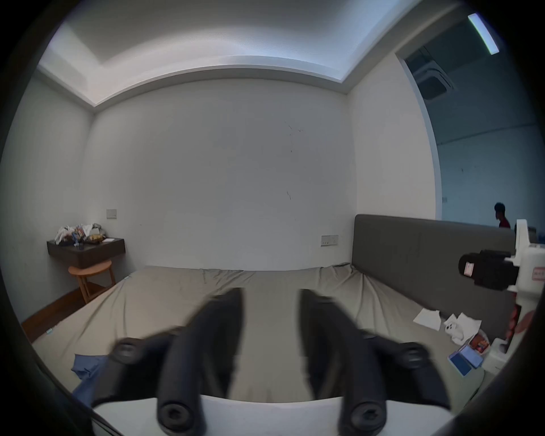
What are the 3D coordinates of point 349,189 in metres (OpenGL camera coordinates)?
(0.729, 0.276, -1.404)

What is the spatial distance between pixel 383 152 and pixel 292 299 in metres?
1.27

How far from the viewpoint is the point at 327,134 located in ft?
4.42

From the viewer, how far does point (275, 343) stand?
1.747ft

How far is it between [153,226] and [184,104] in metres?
1.18

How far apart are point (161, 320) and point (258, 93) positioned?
6.103 feet

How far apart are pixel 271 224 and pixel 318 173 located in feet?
1.99

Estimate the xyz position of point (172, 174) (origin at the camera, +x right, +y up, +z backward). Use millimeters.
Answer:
(-859, 380, -1188)

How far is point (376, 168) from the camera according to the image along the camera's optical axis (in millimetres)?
1121

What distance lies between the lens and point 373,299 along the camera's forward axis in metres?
0.78

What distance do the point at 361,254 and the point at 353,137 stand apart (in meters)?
1.15

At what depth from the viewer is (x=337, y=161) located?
137.3 centimetres

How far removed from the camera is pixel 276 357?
0.46 m

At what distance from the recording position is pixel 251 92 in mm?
1225

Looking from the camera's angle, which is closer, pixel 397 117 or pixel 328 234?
pixel 397 117

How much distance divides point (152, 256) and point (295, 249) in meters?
1.32

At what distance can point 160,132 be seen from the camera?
113.4cm

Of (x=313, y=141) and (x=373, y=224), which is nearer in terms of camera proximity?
(x=373, y=224)

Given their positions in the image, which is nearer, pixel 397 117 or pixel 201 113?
pixel 397 117

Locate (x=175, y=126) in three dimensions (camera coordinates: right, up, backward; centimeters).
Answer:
(-89.4, 85.2, -115.2)

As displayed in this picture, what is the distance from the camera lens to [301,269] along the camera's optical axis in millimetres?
1382
